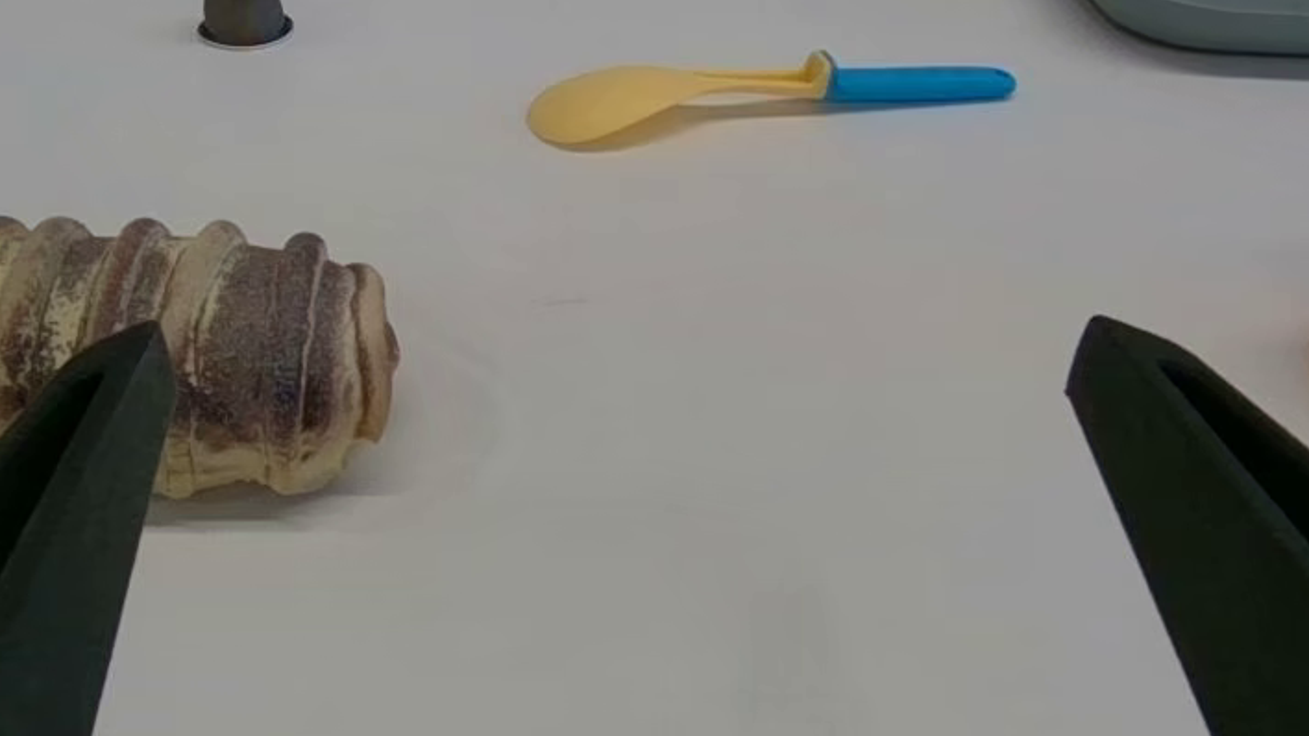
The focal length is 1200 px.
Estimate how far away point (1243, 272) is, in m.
0.347
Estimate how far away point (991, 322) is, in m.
0.324
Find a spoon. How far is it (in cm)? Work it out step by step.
Pixel: (609, 97)
Opposite edges: (528, 113), (956, 66)
Span in pixels = √((956 - 528)² + (113 - 66)²) = 431 px
Actual span ≈ 15.4 cm
Depth = focal length × actual span / span in pixels = 1200 × 15.4 / 431 = 42.9 cm
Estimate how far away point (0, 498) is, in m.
0.091
